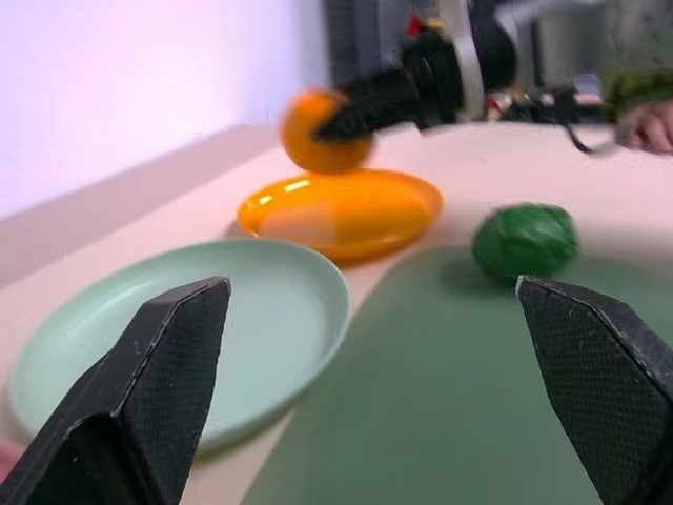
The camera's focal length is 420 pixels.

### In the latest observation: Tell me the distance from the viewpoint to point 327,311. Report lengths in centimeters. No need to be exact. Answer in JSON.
{"estimate_cm": 27}

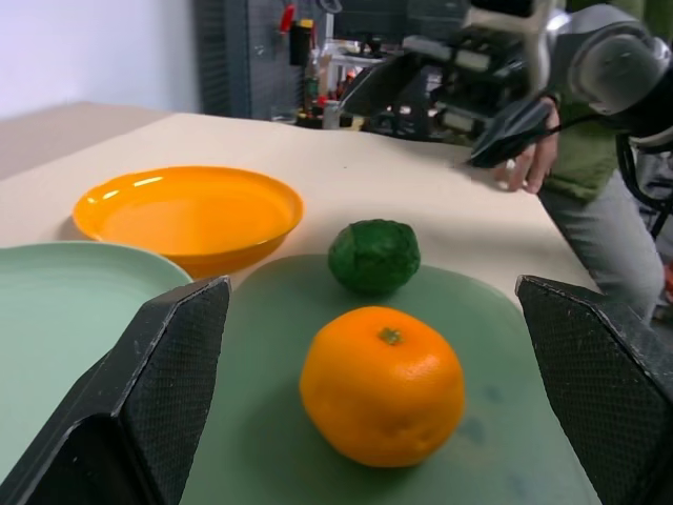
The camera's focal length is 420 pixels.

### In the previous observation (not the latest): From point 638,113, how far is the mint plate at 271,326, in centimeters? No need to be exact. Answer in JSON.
{"estimate_cm": 29}

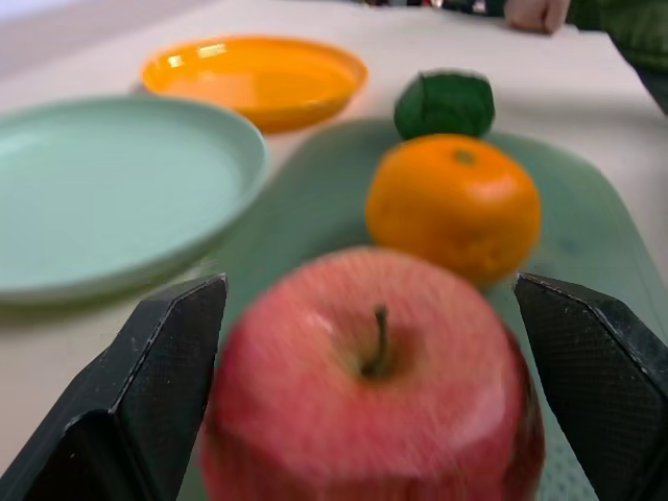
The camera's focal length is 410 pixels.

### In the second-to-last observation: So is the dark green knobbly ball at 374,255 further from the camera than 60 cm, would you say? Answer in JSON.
{"estimate": false}

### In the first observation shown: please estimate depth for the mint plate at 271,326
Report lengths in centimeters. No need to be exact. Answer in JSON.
{"estimate_cm": 27}

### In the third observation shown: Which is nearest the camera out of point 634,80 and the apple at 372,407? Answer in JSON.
{"estimate": "apple at 372,407"}

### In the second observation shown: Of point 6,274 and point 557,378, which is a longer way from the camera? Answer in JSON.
{"estimate": "point 6,274"}

